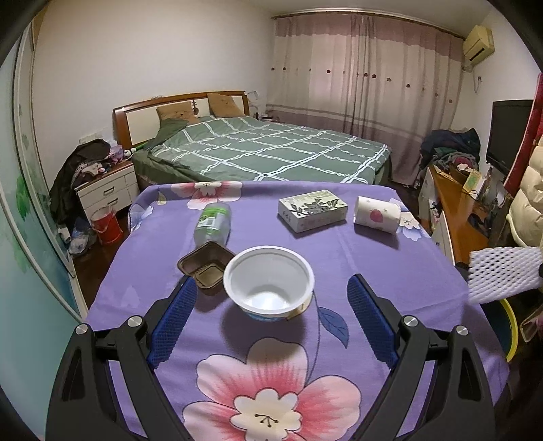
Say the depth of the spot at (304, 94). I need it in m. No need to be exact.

2.8 meters

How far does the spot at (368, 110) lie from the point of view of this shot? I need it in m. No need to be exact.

2.4 meters

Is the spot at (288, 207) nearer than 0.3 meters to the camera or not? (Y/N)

N

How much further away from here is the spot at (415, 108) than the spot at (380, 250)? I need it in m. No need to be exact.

1.6 meters

